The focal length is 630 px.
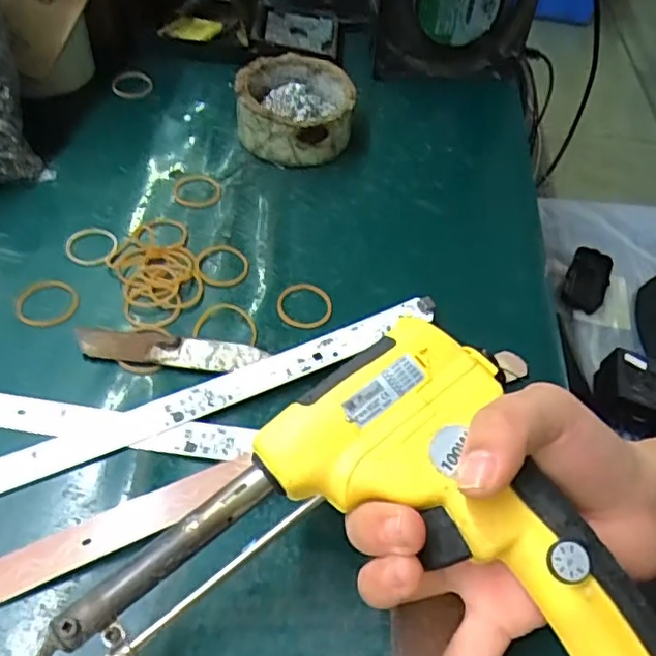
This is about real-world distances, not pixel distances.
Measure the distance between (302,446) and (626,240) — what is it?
0.890 m

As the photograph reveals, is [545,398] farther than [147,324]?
No

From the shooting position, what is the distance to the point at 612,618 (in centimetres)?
20.2

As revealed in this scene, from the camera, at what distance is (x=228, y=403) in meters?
0.308

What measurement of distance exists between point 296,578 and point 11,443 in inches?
5.72

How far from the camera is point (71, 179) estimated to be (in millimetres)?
419

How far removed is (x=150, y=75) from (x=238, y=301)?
0.847ft

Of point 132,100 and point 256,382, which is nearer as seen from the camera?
point 256,382

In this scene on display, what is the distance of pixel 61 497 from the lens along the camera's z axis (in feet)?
0.908

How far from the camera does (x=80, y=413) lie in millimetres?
302

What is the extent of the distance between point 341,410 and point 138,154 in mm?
296

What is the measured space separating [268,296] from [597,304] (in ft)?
2.115

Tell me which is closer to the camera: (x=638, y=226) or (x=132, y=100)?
(x=132, y=100)

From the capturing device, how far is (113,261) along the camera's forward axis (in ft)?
1.217

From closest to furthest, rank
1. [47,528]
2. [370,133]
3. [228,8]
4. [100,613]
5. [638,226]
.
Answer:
[100,613], [47,528], [370,133], [228,8], [638,226]

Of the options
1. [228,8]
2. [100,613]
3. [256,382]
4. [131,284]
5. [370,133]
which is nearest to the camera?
[100,613]

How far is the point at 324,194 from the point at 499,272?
0.416ft

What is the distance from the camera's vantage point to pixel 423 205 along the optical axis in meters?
0.415

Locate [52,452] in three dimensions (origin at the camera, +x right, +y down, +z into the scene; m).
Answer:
(-0.126, 0.057, 0.289)

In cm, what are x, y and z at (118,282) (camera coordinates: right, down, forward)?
(-11.9, -2.6, 36.0)

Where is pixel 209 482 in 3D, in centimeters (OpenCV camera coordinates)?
(-5.2, 6.8, 27.7)

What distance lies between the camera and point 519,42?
500 millimetres

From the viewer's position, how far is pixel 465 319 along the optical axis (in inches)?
14.25
